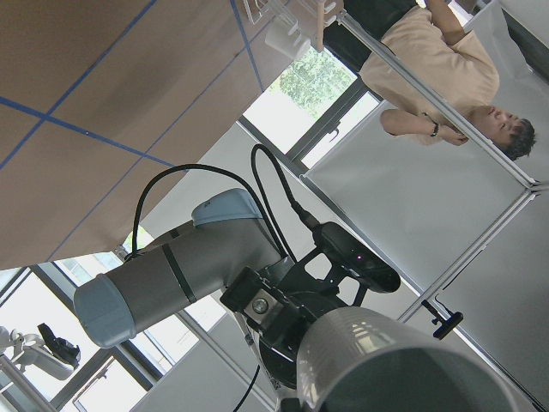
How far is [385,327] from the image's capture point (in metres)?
0.155

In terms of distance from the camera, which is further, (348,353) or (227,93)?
(227,93)

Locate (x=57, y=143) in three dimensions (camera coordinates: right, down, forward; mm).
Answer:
(-402, -119, 738)

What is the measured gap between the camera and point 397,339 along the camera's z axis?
0.472ft

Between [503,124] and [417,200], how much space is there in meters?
1.027

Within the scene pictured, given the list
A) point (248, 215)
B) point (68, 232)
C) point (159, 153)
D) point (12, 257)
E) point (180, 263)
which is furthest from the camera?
point (159, 153)

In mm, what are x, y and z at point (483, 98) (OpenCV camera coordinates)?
(889, -469, 1700)

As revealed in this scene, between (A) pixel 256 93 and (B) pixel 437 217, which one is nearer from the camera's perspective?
(A) pixel 256 93

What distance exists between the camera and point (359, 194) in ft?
8.800

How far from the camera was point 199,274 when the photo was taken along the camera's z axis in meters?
0.419

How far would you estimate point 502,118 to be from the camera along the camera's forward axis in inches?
65.01

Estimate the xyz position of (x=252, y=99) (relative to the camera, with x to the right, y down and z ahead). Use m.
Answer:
(-0.080, -0.387, 1.426)

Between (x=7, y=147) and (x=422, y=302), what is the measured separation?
1.250 meters

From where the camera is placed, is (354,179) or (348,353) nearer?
(348,353)

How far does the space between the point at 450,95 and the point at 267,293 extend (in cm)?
171.7

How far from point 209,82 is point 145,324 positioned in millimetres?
786

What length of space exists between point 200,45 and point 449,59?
1202 millimetres

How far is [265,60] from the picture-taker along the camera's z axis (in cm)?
122.6

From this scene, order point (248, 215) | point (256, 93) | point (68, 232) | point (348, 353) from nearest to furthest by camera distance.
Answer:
point (348, 353) → point (248, 215) → point (68, 232) → point (256, 93)

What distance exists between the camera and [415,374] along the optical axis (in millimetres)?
180

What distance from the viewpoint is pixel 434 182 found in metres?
2.621

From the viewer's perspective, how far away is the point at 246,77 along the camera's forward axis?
121.8cm

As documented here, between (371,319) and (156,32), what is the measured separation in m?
0.706
